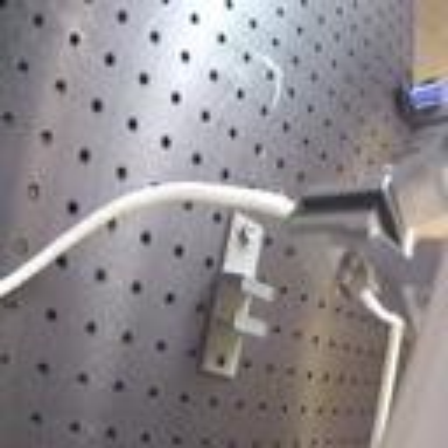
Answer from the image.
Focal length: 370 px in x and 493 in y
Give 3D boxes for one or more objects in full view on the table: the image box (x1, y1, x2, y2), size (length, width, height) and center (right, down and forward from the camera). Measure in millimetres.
1. metal bracket: [203, 214, 273, 378]; [89, 33, 30]; [13, 41, 260] mm

